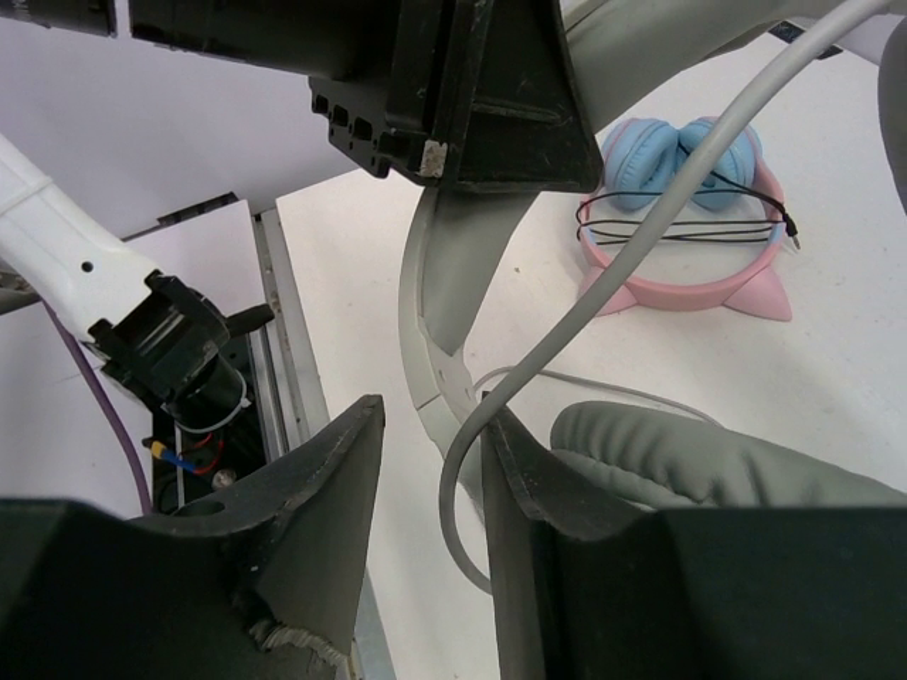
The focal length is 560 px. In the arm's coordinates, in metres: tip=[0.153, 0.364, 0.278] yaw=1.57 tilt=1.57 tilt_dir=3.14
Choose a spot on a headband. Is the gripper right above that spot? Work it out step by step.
Headband: pixel (425, 340)
Spot straight below the gripper: (440, 438)
Gap right in the picture: about -0.003 m
Gap up in the picture: about 0.030 m
Picture right, in the arm's axes = (cos(yaw), sin(yaw)) = (cos(1.57), sin(1.57)) = (0.001, 1.000)
Picture up, in the arm's axes = (-sin(yaw), cos(yaw)) = (-1.000, 0.001)
Move = gap right * picture right + gap up * picture up = -0.003 * (0.001, 1.000) + 0.030 * (-1.000, 0.001) = (-0.030, -0.003) m
Target = tip + move = (0.153, 0.364) + (-0.030, -0.003) = (0.123, 0.361) m
Length of the move = sqrt((-0.030)^2 + (-0.003)^2) = 0.030 m
Lined up (within 0.02 m)? 0.030 >= 0.02, so no
